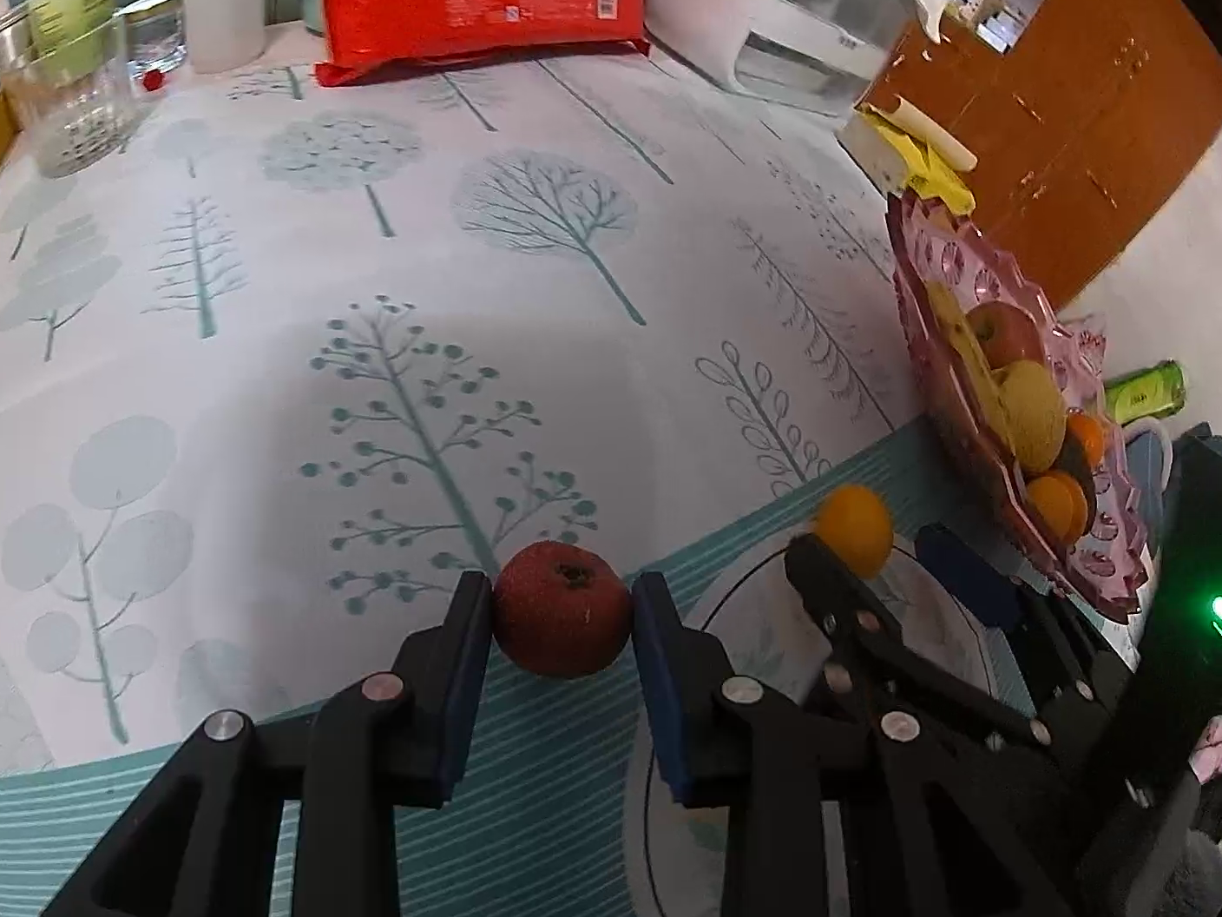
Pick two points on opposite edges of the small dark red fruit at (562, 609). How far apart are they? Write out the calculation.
True size ≈ 3.1 cm
Endpoints: (562, 543), (562, 678)
Size in the image = 678 - 543 = 135 px
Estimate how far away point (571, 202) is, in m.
0.242
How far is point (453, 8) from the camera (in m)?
0.241
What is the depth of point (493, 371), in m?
0.185
